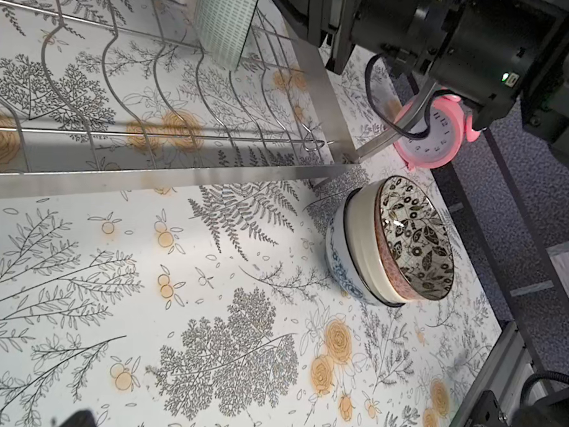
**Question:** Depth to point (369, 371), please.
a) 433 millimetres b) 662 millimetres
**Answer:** a) 433 millimetres

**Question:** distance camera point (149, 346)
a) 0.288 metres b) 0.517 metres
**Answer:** a) 0.288 metres

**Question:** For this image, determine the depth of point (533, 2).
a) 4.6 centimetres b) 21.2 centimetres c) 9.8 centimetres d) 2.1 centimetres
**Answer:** b) 21.2 centimetres

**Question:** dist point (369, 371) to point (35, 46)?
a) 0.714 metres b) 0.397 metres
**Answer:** b) 0.397 metres

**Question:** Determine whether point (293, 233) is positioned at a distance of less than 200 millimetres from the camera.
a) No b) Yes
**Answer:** a) No

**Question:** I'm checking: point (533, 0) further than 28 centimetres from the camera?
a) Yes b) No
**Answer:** b) No

